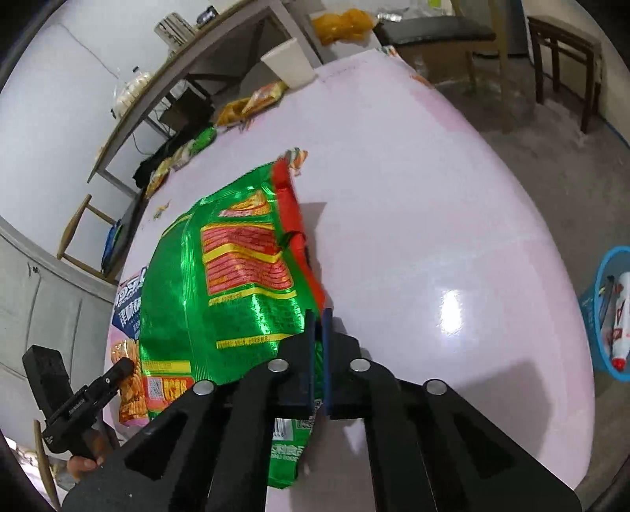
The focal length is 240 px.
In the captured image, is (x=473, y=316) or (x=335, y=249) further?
(x=335, y=249)

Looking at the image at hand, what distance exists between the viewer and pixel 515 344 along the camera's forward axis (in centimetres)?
7.9

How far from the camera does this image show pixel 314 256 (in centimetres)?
15.7

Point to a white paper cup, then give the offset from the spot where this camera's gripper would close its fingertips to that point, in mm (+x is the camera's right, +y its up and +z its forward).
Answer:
[289,65], offset (-52, 345, 165)

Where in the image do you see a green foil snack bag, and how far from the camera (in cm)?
[236,276], 13.0 cm

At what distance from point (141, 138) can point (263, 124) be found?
1.452m

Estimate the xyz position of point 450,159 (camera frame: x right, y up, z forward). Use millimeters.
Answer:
(89, 68, 140)

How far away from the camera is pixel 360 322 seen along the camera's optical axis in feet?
0.402

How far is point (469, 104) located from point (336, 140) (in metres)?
0.981

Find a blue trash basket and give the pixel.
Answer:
(595,315)

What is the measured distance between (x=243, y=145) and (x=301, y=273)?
267mm

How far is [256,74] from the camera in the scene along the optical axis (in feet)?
3.051

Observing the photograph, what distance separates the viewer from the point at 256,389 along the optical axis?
0.064m

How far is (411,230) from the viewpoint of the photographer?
0.132 meters

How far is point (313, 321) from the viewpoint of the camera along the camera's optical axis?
0.352ft

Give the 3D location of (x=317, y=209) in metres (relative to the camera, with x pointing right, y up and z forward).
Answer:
(-0.003, 0.036, 0.176)

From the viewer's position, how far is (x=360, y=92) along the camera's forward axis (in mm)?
237

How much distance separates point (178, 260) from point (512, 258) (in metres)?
0.198

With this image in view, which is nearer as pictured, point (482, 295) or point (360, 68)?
point (482, 295)

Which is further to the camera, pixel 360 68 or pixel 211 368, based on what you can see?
pixel 360 68
